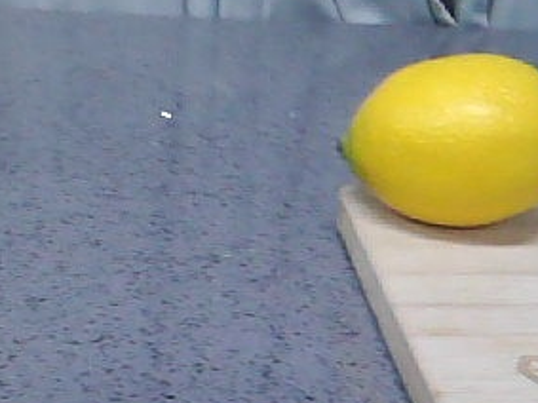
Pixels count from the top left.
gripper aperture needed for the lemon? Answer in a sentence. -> To fit around the lemon, the fingers should spread 73 millimetres.
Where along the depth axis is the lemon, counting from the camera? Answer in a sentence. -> The range from the camera to the lemon is 342 millimetres.
